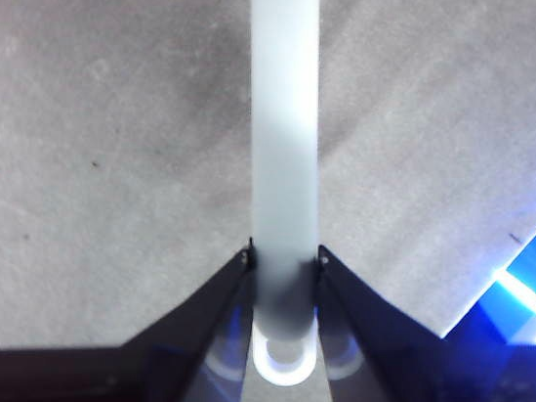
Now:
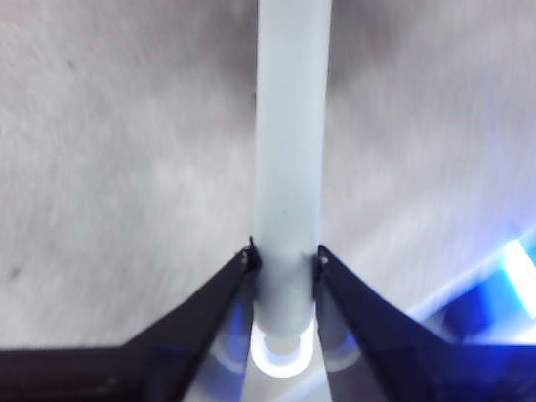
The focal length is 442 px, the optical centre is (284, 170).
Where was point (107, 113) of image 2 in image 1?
[130, 202]
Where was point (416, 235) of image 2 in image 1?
[428, 259]
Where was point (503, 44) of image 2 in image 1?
[462, 88]
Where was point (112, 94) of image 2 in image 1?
[133, 183]
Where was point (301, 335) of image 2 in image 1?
moved
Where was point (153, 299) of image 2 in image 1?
hidden
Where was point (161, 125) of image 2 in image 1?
[182, 203]
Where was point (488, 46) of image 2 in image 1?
[451, 91]
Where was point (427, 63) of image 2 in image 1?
[405, 112]
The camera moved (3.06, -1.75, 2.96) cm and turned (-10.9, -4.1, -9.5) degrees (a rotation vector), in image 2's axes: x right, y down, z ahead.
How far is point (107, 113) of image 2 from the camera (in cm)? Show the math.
In image 1: (130, 202)
Lens distortion: small
Without the rotation = (130, 202) rotated by (10.9, 4.1, 9.5) degrees = (167, 95)
Shift in x = 167 - 107 = 60 px
Pixels from centre = 167 - 284 = -117 px
Depth = (focal length * move right - pixels from centre * move ahead) / shift = (442 * 3.06 - (-117) * 2.96) / 60 = (1352.52 - (-346.32)) / 60 = 1698.84 / 60 = 28.3 cm
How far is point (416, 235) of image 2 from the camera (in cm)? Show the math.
In image 1: (428, 259)
Lens distortion: small
Without the rotation = (428, 259) rotated by (10.9, 4.1, 9.5) degrees = (450, 200)
Shift in y = 200 - 235 = -35 px
Pixels from centre = 200 - 170 = 30 px
Depth = (focal length * move down - pixels from centre * move ahead) / shift = (442 * (-1.75) - 30 * 2.96) / (-35) = (-773.5 - 88.8) / (-35) = -862.3 / (-35) = 24.6 cm
